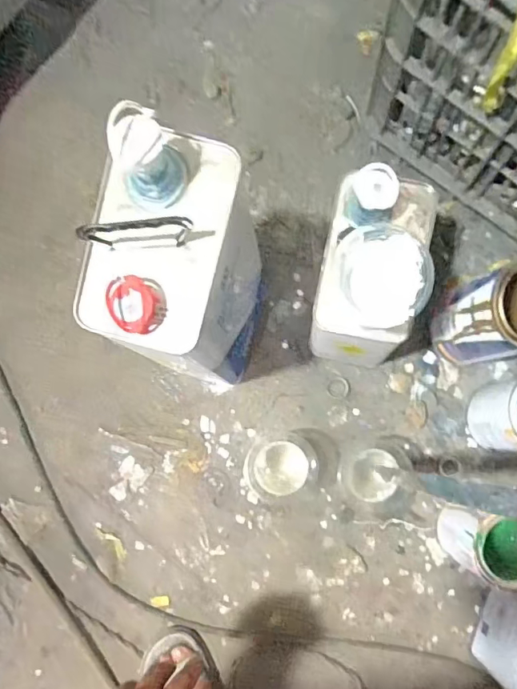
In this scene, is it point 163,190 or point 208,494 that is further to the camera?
point 208,494

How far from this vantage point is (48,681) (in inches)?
25.33

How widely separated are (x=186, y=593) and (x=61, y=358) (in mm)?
394

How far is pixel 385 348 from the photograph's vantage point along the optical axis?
2.248ft

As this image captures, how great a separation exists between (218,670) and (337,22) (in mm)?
944

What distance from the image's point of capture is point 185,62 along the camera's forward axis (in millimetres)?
827

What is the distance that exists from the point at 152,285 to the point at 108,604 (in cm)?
51.0

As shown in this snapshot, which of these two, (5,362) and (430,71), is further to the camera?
(5,362)

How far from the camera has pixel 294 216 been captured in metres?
0.750

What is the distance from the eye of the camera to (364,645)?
61.6cm

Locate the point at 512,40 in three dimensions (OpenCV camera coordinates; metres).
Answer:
(0.225, -0.250, 0.494)

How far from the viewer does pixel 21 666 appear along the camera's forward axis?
0.650m

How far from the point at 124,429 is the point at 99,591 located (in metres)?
0.248

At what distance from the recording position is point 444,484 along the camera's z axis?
38.9 cm

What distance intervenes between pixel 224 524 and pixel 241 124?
1.876ft

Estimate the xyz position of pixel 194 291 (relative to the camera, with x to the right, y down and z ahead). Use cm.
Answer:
(-5.2, -3.3, 41.9)

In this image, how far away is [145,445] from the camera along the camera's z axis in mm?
702

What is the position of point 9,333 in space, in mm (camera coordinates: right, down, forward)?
(-370, 1, 756)

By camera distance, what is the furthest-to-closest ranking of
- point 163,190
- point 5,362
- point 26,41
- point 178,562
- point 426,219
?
point 26,41
point 5,362
point 178,562
point 426,219
point 163,190

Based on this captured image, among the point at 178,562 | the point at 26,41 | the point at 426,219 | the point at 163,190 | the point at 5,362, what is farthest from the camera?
the point at 26,41

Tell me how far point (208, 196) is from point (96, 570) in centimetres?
54.6

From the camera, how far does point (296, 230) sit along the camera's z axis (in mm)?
747

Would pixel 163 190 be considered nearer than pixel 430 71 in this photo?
Yes
